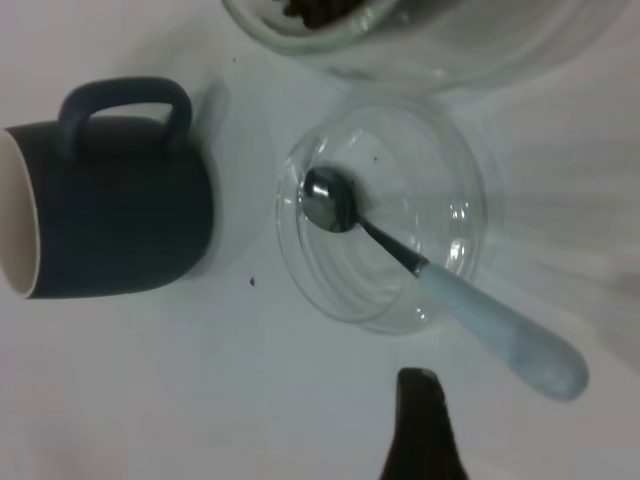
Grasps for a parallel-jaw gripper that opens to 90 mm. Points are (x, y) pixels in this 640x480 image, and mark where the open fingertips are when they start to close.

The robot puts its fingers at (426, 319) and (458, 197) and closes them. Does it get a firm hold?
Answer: Yes

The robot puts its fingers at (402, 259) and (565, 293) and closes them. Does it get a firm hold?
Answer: No

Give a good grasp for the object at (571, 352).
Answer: [[467, 345], [567, 235]]

